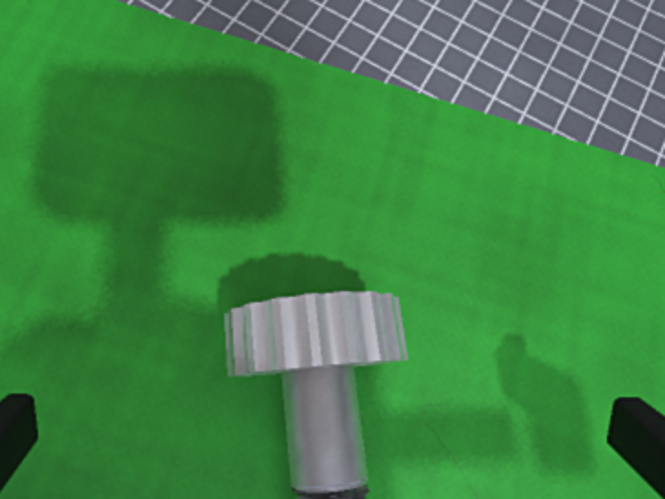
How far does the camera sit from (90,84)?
139mm

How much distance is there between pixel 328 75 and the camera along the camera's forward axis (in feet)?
0.50

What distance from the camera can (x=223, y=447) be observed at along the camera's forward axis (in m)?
0.12

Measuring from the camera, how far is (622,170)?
0.524ft

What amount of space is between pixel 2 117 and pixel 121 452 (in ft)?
0.32

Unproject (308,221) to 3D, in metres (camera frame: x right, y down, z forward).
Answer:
(-0.008, -0.008, 0.139)

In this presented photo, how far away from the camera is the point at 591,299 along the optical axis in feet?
0.48

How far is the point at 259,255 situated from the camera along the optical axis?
0.440 feet

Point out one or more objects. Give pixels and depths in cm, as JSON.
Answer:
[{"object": "bolt", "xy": [327, 450], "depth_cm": 9.9}]

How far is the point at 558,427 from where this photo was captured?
0.14 meters

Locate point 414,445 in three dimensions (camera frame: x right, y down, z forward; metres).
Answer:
(0.019, 0.047, 0.128)

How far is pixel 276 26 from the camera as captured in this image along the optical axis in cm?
15.5
